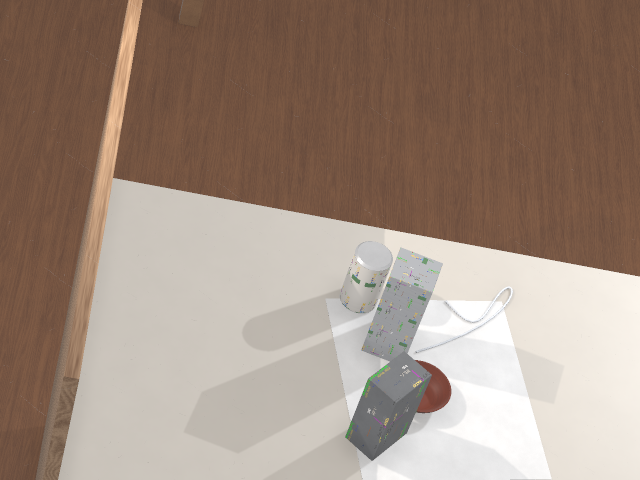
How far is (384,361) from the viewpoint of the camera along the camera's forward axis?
3.201 meters

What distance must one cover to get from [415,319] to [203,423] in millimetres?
389

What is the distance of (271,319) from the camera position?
3208 mm

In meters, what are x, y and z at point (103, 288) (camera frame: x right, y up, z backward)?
(-0.362, -0.081, -3.172)

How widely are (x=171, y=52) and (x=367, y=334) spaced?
5.724 ft

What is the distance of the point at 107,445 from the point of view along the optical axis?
2964 millimetres

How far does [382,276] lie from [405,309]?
10.7 cm

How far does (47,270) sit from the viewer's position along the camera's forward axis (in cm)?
418.4

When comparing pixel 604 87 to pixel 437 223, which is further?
pixel 604 87

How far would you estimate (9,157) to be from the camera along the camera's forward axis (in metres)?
4.382

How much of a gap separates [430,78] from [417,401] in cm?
198.2

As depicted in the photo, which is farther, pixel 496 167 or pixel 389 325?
pixel 496 167

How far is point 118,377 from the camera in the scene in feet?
10.027

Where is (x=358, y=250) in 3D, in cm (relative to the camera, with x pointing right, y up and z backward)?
(6.5, -1.8, -318.9)

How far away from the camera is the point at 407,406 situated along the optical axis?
9.856 feet

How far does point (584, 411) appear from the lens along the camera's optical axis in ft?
10.588

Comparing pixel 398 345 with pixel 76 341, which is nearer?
pixel 76 341
